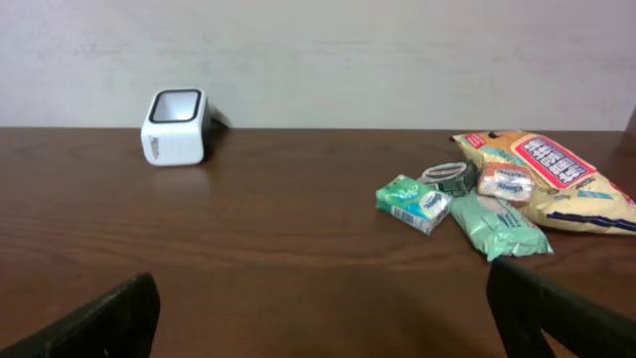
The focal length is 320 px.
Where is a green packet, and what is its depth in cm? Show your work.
Pixel: (415, 202)
Edges: (385, 186), (443, 217)
Size in the image = √((443 − 385)² + (217 − 186)²) = 66 px
Actual size ≈ 7.5 cm
Depth = focal length × actual size ÷ size in the image = 320 × 7.5 ÷ 66 = 36.4 cm
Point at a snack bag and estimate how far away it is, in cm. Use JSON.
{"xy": [575, 189], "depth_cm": 35.2}
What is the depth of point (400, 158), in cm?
51.1
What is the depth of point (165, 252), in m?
0.340
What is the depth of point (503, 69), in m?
0.539
